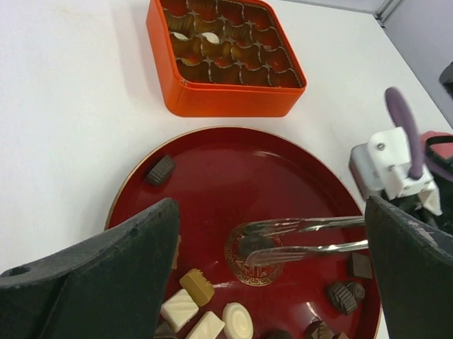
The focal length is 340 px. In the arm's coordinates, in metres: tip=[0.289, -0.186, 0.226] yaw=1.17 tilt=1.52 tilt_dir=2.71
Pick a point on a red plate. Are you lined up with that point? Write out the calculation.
Red plate: pixel (248, 178)
Going straight down, the gripper lands at: (180, 304)
Error right in the picture: about 0.061 m
Error up in the picture: about 0.154 m
Picture right, in the arm's axes = (cos(yaw), sin(yaw)) = (cos(1.17), sin(1.17)) = (0.390, 0.921)
Picture up, in the arm's axes = (-sin(yaw), cos(yaw)) = (-0.921, 0.390)
Move = error right * picture right + error up * picture up = 0.061 * (0.390, 0.921) + 0.154 * (-0.921, 0.390) = (-0.118, 0.116) m
Target = tip + move = (0.289, -0.186) + (-0.118, 0.116) = (0.171, -0.070) m
Length of the move = sqrt((-0.118)^2 + 0.116^2) = 0.165 m
Lined up (within 0.02 m)? 0.165 >= 0.02, so no
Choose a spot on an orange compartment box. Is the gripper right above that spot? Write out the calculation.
Orange compartment box: pixel (229, 71)
Going straight down, the gripper lands at: (180, 304)
Error right in the picture: about 0.014 m
Error up in the picture: about 0.280 m
Picture right, in the arm's axes = (cos(yaw), sin(yaw)) = (cos(1.17), sin(1.17)) = (0.390, 0.921)
Picture up, in the arm's axes = (-sin(yaw), cos(yaw)) = (-0.921, 0.390)
Move = error right * picture right + error up * picture up = 0.014 * (0.390, 0.921) + 0.280 * (-0.921, 0.390) = (-0.252, 0.122) m
Target = tip + move = (0.289, -0.186) + (-0.252, 0.122) = (0.037, -0.064) m
Length of the move = sqrt((-0.252)^2 + 0.122^2) = 0.280 m
Lined up (within 0.02 m)? 0.280 >= 0.02, so no
